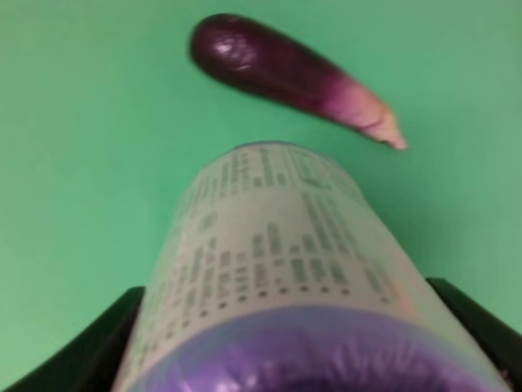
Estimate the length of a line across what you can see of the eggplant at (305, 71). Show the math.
Real span ≈ 3.9 cm
Opposite edges: (292, 107), (314, 51)
Span in pixels = √((314 − 292)² + (107 − 51)²) = 60 px
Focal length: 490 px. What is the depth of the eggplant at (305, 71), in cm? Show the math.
Distance from the camera = focal length × real span ÷ span in pixels = 490 × 3.9 ÷ 60 = 31.9 cm
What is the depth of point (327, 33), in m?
0.364
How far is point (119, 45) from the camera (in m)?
0.329
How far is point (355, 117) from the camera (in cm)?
34.5
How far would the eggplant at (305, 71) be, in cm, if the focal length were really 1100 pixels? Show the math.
Distance from the camera = focal length × real span ÷ span in pixels = 1100 × 3.9 ÷ 60 = 71.5 cm
